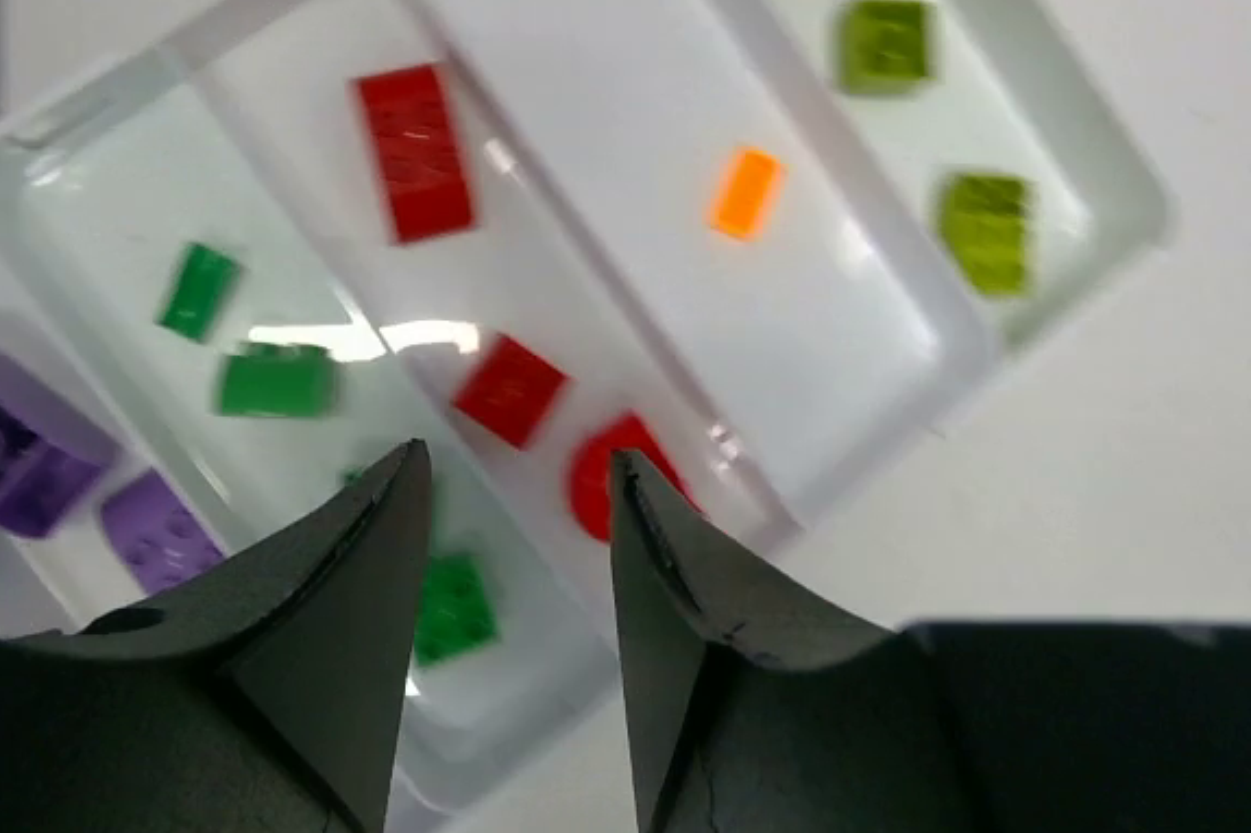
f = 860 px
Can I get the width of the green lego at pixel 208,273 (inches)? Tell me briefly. 0.7in, roughly.
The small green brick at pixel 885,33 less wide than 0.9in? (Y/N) N
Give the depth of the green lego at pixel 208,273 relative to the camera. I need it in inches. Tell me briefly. Approximately 11.6in.
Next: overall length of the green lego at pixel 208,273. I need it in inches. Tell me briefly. Best guess, 1.3in.
